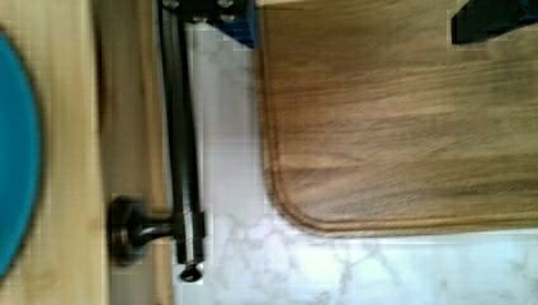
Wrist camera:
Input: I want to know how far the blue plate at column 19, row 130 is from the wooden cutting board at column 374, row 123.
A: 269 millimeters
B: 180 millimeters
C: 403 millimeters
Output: A
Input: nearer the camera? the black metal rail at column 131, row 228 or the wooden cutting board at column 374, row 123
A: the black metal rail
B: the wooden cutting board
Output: A
